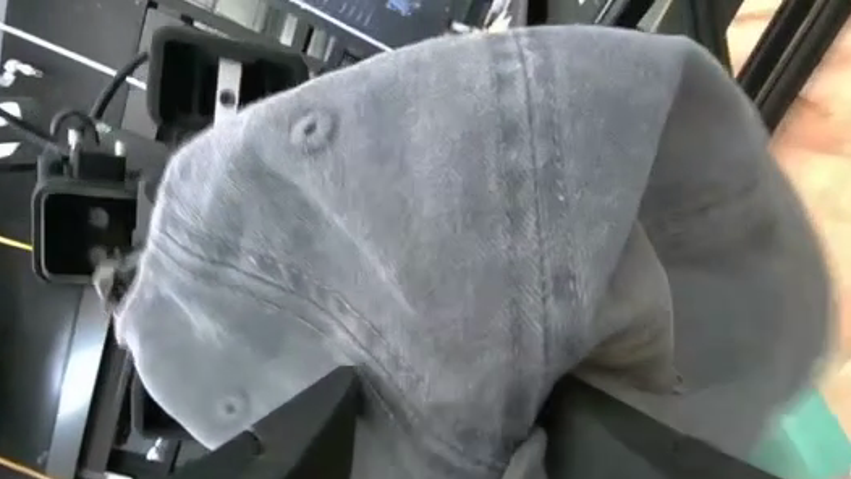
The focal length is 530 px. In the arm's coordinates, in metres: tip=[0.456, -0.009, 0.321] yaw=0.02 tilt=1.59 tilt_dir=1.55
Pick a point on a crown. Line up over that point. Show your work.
Crown: pixel (495, 211)
Going straight down, the gripper lands at: (451, 387)
Gap right in the image ~ 0.038 m
Gap up in the image ~ -0.008 m (measured in the arm's xy plane; from this camera angle, the point appears above the landing spot)
Image right, in the arm's axes = (cos(yaw), sin(yaw)) = (cos(0.02), sin(0.02)) = (1.000, 0.020)
Image up, in the arm's axes = (-sin(yaw), cos(yaw)) = (-0.020, 1.000)
Move = gap right * image right + gap up * image up = 0.038 * (1.000, 0.020) + (-0.008) * (-0.020, 1.000) = (0.038, -0.007) m
Target = tip + move = (0.456, -0.009) + (0.038, -0.007) = (0.494, -0.016) m
Distance to move = sqrt(0.038**2 + (-0.007)**2) = 0.039 m
Lined up before the move (within 0.02 m)? 0.039 >= 0.02, so no
